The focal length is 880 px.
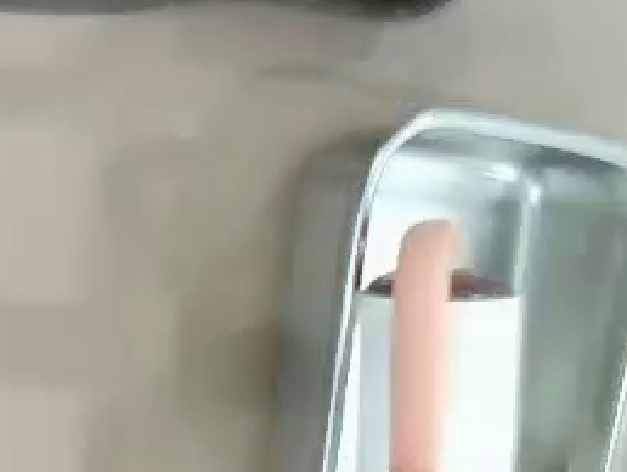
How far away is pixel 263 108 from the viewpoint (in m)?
0.29

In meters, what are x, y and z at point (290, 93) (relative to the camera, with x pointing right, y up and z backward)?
(-0.008, 0.047, -0.290)

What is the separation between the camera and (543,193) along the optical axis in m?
0.34

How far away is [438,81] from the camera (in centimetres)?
31.8

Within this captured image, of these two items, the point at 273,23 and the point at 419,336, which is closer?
the point at 419,336

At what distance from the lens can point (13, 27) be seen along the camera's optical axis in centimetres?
24.3

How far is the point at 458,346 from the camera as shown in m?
0.23

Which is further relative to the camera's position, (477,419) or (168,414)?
(168,414)

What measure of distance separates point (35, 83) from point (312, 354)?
0.386 feet

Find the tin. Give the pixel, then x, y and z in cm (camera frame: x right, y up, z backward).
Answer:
(552, 351), at (9.4, -4.4, -33.7)

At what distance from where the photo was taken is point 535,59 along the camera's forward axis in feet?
1.12

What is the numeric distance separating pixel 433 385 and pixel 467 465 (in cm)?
4.1

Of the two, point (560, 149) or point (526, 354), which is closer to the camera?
point (560, 149)

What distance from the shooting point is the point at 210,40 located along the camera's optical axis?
0.27 m

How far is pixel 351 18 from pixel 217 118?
0.06 metres

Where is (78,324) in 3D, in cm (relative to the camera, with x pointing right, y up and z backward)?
(-7.2, -2.6, -26.5)

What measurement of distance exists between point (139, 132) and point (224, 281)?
0.185 ft

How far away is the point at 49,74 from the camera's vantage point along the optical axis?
25.0cm
